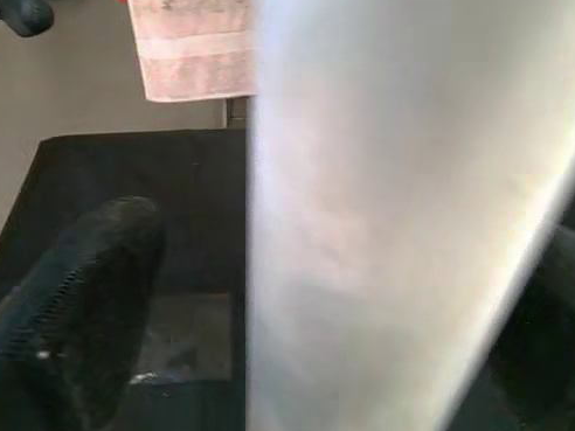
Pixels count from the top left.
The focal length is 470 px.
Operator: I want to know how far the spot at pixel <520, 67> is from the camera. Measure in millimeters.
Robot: 41 millimeters
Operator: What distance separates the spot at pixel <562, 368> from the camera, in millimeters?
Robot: 69 millimeters
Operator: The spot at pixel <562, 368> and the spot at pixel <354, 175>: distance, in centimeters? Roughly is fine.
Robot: 4 centimeters
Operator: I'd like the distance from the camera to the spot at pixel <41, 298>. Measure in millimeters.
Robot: 62 millimeters
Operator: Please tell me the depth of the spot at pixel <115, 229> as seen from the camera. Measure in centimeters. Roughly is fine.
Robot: 8 centimeters
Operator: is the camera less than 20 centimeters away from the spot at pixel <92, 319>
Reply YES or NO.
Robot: YES
